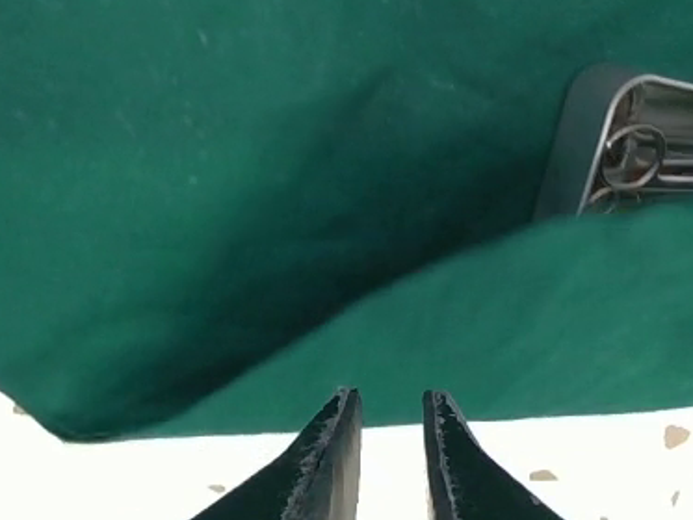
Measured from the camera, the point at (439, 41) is 229 millimeters away.
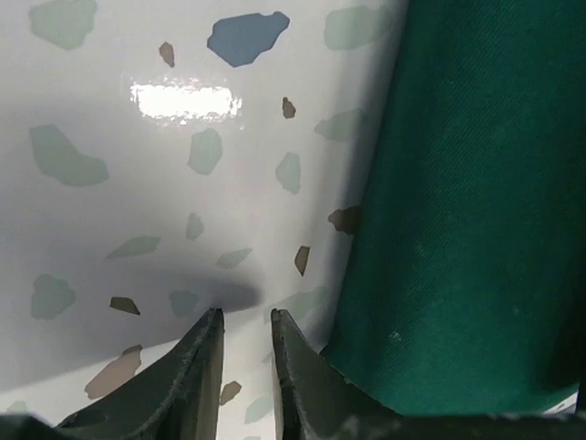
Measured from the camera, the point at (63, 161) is 99 millimeters away.
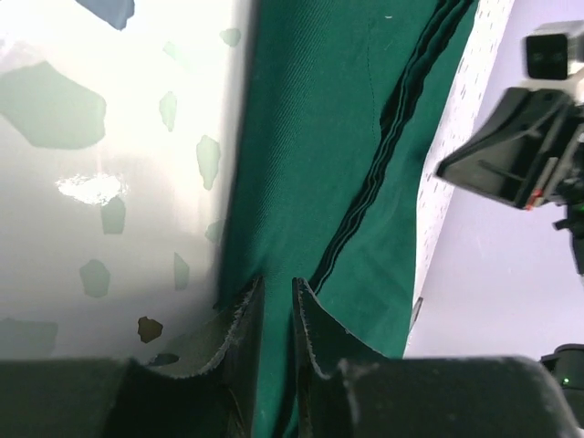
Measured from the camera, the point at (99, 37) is 69 millimeters away.
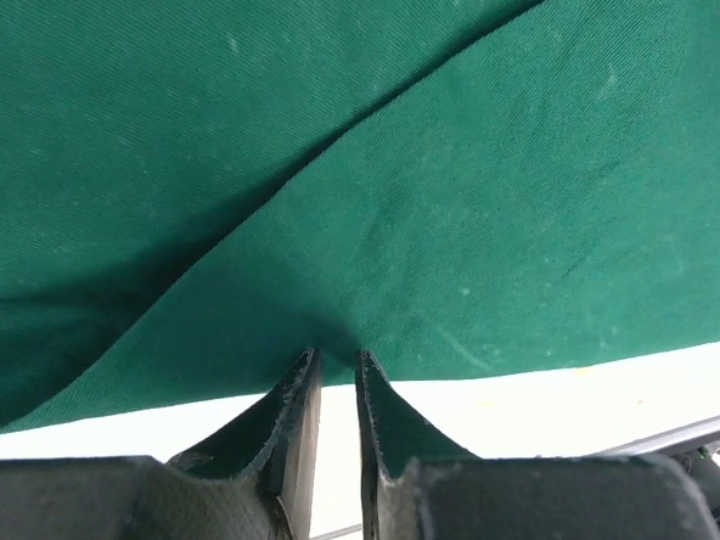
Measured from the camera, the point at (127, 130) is 105 millimeters away.
